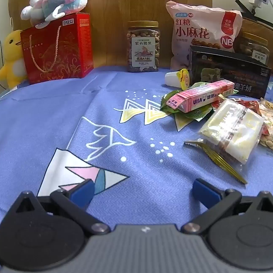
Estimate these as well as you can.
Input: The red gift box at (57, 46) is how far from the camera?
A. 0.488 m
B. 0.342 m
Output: B.
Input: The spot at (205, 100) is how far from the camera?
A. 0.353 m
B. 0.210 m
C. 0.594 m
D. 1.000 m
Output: B.
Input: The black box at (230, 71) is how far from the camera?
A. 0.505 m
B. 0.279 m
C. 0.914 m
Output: B.
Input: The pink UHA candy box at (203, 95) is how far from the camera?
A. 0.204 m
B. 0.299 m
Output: A.
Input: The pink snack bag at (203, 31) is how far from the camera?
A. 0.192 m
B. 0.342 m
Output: B.
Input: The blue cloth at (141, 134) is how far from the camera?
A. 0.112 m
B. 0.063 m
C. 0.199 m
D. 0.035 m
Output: C.
